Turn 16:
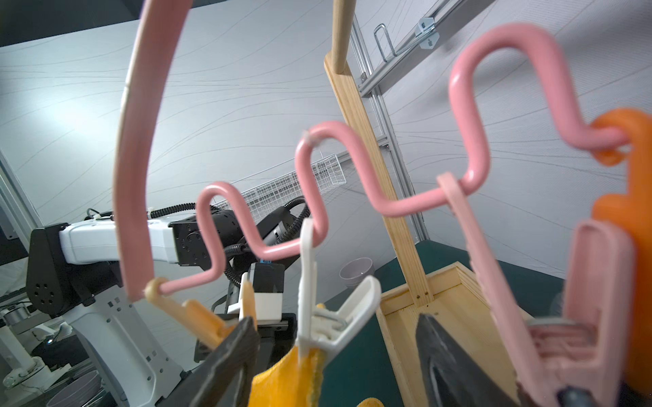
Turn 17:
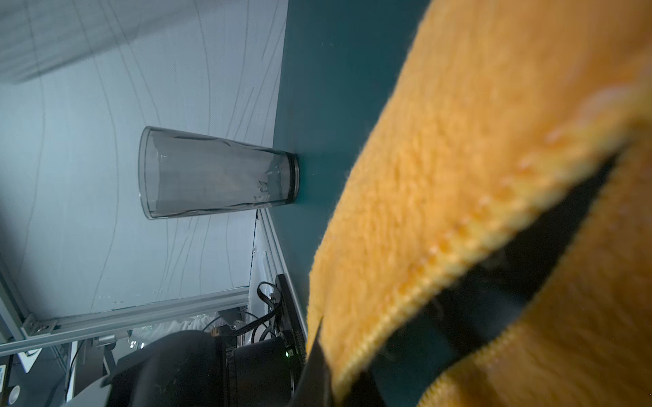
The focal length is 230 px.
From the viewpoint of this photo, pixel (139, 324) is 48 cm away.
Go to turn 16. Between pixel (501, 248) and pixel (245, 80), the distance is 85 cm.
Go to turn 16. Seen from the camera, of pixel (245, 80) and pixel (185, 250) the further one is pixel (245, 80).
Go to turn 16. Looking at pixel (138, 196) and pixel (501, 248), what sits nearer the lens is pixel (138, 196).
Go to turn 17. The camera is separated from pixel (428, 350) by 10 cm.
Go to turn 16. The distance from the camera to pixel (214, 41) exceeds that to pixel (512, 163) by 19 cm.
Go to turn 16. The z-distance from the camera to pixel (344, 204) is 81 cm.
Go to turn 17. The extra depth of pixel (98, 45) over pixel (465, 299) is 20 cm.
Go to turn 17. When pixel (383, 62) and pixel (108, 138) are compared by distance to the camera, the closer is pixel (383, 62).
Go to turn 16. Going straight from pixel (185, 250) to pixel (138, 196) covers 26 cm.
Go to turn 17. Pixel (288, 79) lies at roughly 30 cm from the camera.
